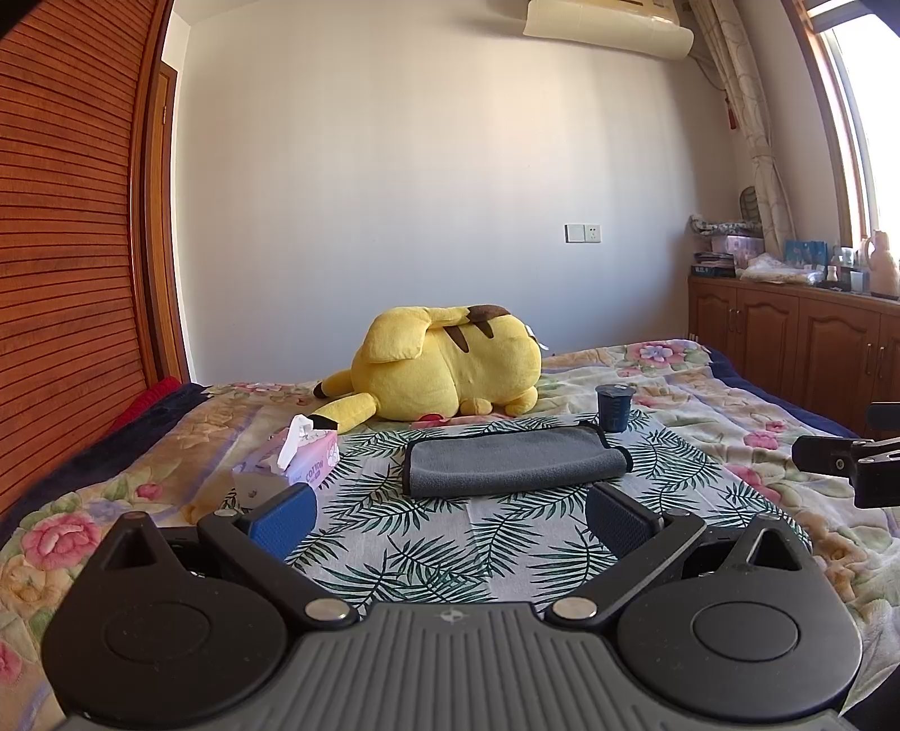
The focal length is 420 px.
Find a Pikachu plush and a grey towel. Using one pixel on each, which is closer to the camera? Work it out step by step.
Pikachu plush: at (450, 366), depth ≈ 80.5 cm
Grey towel: at (515, 460), depth ≈ 54.6 cm
Depths: 54.6 < 80.5
Closer: grey towel
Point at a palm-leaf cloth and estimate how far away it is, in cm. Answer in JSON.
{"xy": [450, 540], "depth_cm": 40.3}
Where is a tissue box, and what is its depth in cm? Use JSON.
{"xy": [306, 459], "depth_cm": 49.4}
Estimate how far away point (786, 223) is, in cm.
130.5
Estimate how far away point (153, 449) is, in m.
0.592
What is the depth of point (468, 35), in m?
1.419
